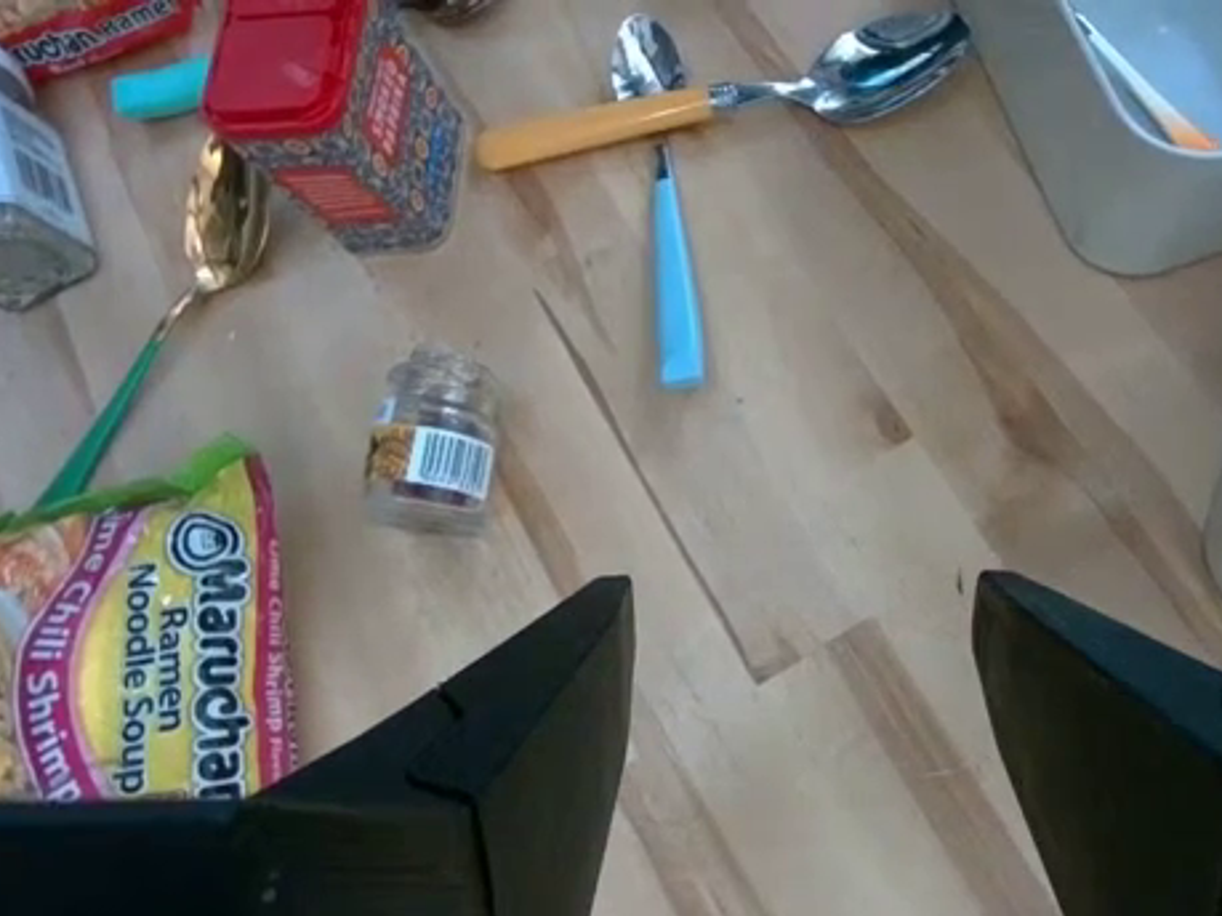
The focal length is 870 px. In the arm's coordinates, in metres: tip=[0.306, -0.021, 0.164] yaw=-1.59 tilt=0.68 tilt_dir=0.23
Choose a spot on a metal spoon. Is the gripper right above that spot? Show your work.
Metal spoon: pixel (885, 62)
Going straight down, the gripper lands at: (882, 691)
Gap right in the picture ≈ 0.011 m
Gap up in the picture ≈ 0.218 m
Picture right, in the arm's axes = (cos(yaw), sin(yaw)) = (cos(-1.59), sin(-1.59)) = (-0.019, -1.000)
Picture up, in the arm's axes = (-sin(yaw), cos(yaw)) = (1.000, -0.019)
Move = gap right · picture right + gap up · picture up = 0.011 · (-0.019, -1.000) + 0.218 · (1.000, -0.019) = (0.218, -0.015) m
New position = tip + move = (0.306, -0.021) + (0.218, -0.015) = (0.524, -0.036) m
Length of the move = √(0.218² + (-0.015)²) = 0.219 m
Lined up (within 0.02 m)? 0.219 ≥ 0.02, so no
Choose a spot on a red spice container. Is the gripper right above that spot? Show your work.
Red spice container: pixel (328, 105)
Going straight down, the gripper lands at: (882, 691)
Gap right in the picture ≈ -0.158 m
Gap up in the picture ≈ 0.172 m
Picture right, in the arm's axes = (cos(yaw), sin(yaw)) = (cos(-1.59), sin(-1.59)) = (-0.019, -1.000)
Picture up, in the arm's axes = (-sin(yaw), cos(yaw)) = (1.000, -0.019)
Move = gap right · picture right + gap up · picture up = -0.158 · (-0.019, -1.000) + 0.172 · (1.000, -0.019) = (0.175, 0.155) m
New position = tip + move = (0.306, -0.021) + (0.175, 0.155) = (0.481, 0.134) m
Length of the move = √(0.175² + 0.155²) = 0.234 m
Lined up (within 0.02 m)? 0.234 ≥ 0.02, so no
